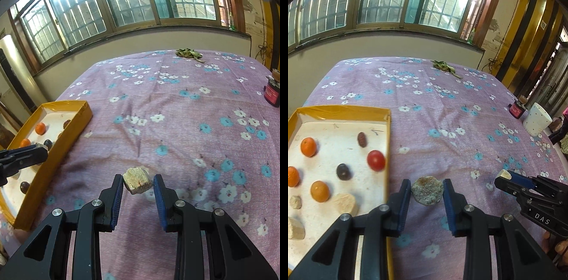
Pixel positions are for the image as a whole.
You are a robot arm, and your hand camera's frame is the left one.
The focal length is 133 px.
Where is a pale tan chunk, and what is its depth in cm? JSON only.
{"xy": [137, 180], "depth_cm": 11.1}
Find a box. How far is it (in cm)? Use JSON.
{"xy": [68, 134], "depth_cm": 23.8}
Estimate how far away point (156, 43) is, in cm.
95.9
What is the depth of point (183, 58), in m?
0.429
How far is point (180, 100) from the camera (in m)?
0.255
